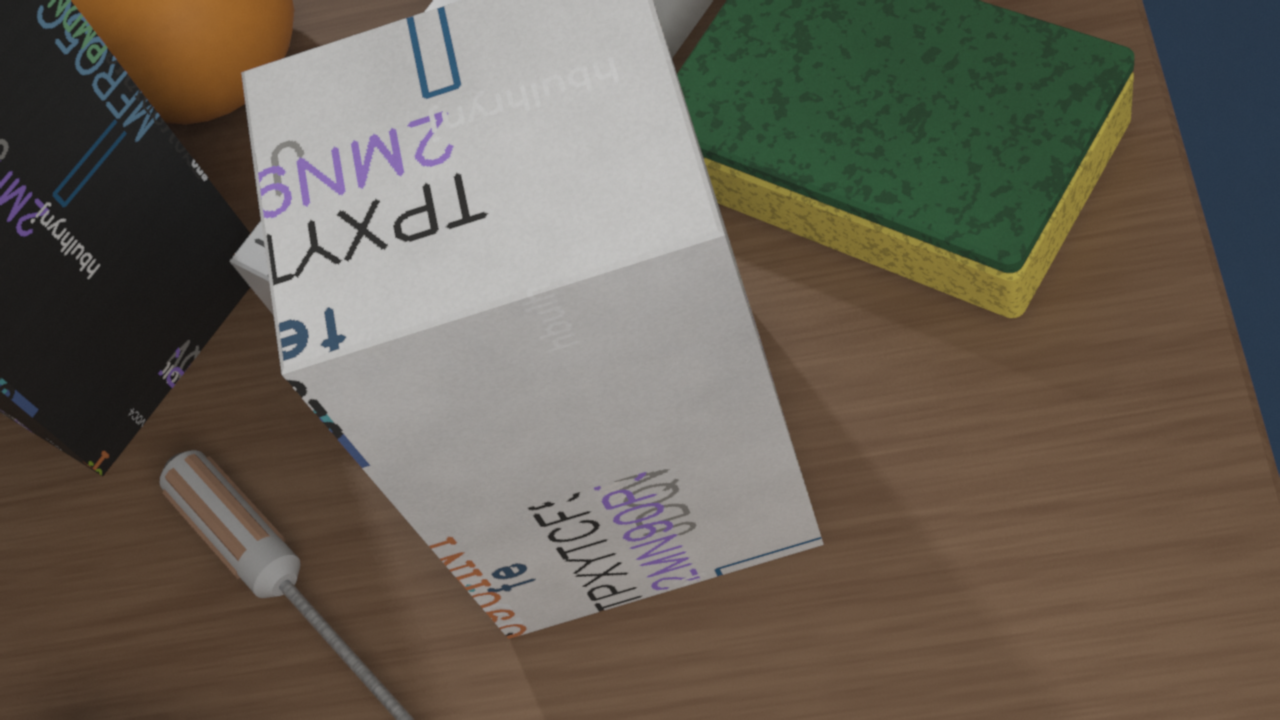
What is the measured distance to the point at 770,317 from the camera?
0.41m

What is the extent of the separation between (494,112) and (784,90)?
0.441 ft

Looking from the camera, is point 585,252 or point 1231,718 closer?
point 585,252

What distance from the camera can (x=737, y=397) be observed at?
31.0 cm

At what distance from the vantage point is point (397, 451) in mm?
299

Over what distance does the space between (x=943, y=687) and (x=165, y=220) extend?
21.1 centimetres

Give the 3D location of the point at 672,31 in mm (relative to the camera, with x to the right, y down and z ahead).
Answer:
(8, -86, 444)

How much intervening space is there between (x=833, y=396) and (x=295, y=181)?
15.3 cm

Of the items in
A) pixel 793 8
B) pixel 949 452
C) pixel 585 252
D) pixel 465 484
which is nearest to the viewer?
pixel 585 252

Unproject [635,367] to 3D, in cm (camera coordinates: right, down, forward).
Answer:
(-0.1, 0.1, 29.3)

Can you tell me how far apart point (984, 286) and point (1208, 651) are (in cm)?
9.3

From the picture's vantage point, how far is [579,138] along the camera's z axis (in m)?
0.28

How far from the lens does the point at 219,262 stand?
1.408 feet

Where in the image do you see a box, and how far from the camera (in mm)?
(524, 303), 268 mm

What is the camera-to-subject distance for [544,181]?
27.6cm

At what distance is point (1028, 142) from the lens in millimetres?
382

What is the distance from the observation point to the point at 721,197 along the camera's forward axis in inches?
16.50

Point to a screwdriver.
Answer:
(252,549)
